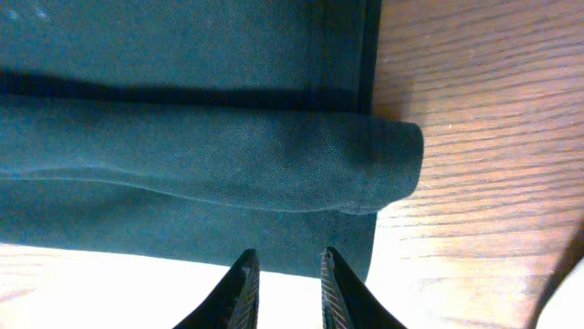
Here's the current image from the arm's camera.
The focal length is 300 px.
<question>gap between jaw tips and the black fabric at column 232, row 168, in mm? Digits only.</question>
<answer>45</answer>
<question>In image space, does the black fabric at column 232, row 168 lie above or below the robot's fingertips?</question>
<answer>above</answer>
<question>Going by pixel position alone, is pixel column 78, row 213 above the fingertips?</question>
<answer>yes</answer>
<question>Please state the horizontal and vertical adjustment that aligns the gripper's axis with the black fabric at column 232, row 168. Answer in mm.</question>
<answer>23 to the left and 21 up</answer>
